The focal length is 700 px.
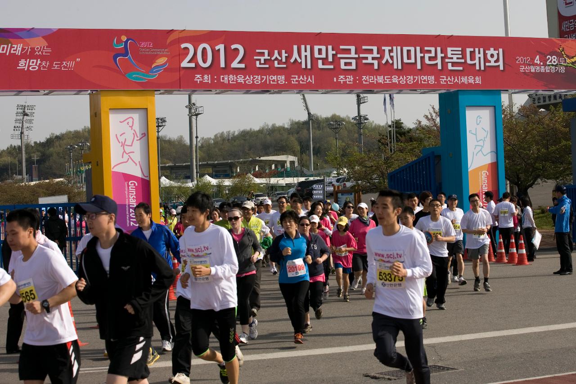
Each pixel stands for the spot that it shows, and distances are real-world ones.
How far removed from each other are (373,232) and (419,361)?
3.72 feet

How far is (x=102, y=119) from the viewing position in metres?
15.6

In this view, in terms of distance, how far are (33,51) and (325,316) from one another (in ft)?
29.7

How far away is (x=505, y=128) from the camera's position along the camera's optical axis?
29859 mm

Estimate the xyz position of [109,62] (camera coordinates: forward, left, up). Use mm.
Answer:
(15625, 4009, 2902)

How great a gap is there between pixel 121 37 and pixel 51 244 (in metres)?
10.1

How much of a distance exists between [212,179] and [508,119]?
46.5 metres

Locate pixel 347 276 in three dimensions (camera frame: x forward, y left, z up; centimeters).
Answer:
(1238, -105, -150)

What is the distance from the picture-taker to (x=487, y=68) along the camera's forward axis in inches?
732

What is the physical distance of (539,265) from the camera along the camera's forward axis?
1645 cm

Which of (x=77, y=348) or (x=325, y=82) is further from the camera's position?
(x=325, y=82)

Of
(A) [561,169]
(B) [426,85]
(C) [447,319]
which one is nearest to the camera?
(C) [447,319]

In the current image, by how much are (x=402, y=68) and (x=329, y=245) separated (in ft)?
20.7

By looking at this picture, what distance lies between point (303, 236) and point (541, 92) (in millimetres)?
12396

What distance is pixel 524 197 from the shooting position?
17.1m

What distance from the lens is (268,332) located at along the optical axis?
9680 millimetres

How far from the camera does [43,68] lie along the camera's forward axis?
1523cm

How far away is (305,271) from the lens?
29.3 ft

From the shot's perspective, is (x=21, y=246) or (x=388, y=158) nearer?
(x=21, y=246)

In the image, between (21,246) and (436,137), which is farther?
(436,137)

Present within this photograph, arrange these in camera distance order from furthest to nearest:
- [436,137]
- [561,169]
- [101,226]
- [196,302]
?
[436,137] → [561,169] → [196,302] → [101,226]

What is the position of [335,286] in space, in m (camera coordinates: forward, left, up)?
(14.36, -0.99, -1.96)

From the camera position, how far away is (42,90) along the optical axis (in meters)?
15.3
